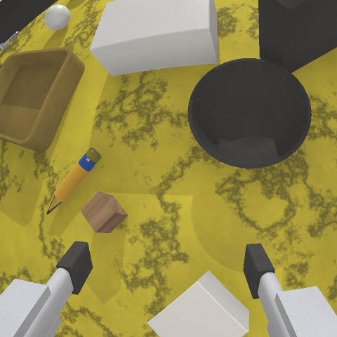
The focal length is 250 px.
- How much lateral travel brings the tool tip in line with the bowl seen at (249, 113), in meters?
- Close to 0.066 m to the right.
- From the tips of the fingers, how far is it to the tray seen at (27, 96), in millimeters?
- Close to 312 mm.
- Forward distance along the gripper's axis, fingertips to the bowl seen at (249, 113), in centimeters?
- Approximately 10.4 cm.
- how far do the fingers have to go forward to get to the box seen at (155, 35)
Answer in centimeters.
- The box seen at (155, 35): 11.0 cm.
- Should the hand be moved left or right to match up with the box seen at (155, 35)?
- Left, judging by the image.
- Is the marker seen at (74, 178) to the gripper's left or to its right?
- The answer is left.
